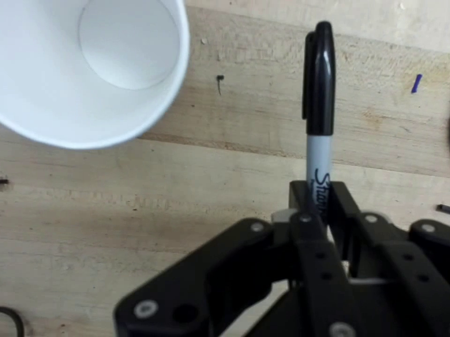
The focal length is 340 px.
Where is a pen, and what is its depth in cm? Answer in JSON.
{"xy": [320, 66], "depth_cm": 15.0}
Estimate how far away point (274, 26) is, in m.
0.232
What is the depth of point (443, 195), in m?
0.287
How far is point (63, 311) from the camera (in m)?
0.286
